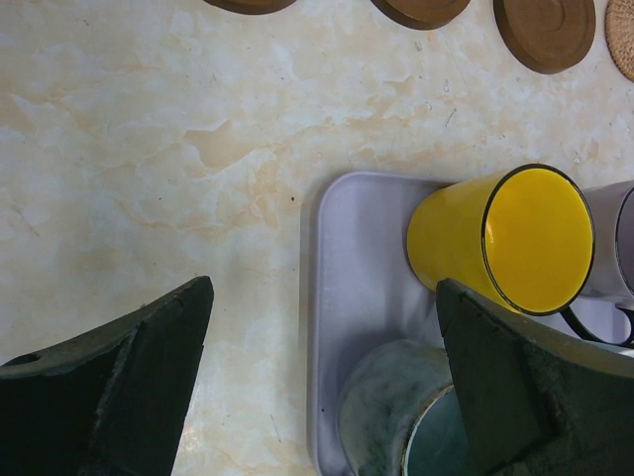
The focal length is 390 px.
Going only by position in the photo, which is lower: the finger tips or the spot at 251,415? the spot at 251,415
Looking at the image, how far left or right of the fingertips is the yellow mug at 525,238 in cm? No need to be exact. right 14 centimeters
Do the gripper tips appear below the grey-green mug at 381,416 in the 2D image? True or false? false
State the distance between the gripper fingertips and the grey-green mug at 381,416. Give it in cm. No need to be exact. around 9 centimeters
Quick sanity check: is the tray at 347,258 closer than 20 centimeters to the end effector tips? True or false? true
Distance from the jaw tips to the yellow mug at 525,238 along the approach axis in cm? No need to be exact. around 10 centimeters
